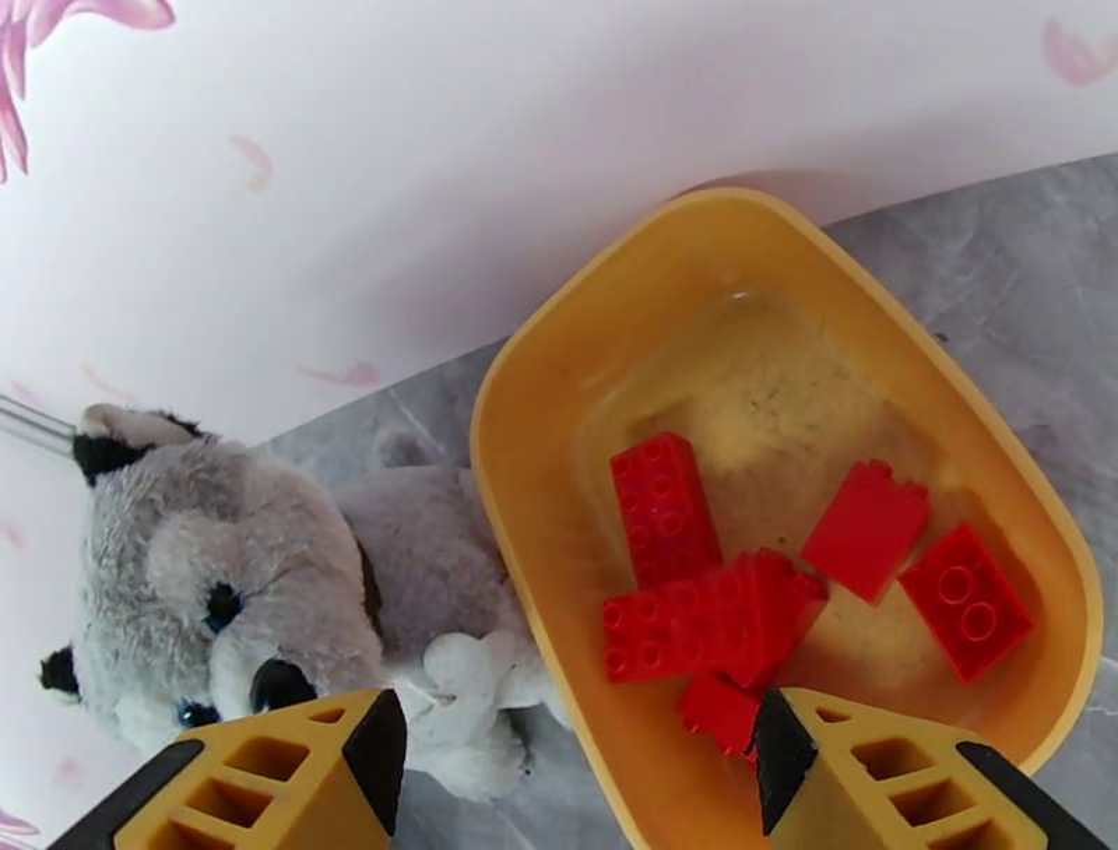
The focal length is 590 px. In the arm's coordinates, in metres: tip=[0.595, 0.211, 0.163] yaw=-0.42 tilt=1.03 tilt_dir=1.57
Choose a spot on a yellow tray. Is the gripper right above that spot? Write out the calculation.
Yellow tray: pixel (517, 462)
Where the gripper would land: (789, 683)
Error right in the image ≈ -0.097 m
Error up in the image ≈ 0.099 m
Image right, in the arm's axes = (cos(yaw), sin(yaw)) = (cos(-0.42), sin(-0.42)) = (0.913, -0.408)
Image up, in the arm's axes = (-sin(yaw), cos(yaw)) = (0.408, 0.913)
Move = error right × image right + error up × image up = -0.097 × (0.913, -0.408) + 0.099 × (0.408, 0.913) = (-0.048, 0.130) m
New position = tip + move = (0.595, 0.211) + (-0.048, 0.130) = (0.547, 0.341) m
Distance to move = √((-0.048)² + 0.130²) = 0.139 m
Lined up (within 0.02 m)? 0.139 ≥ 0.02, so no
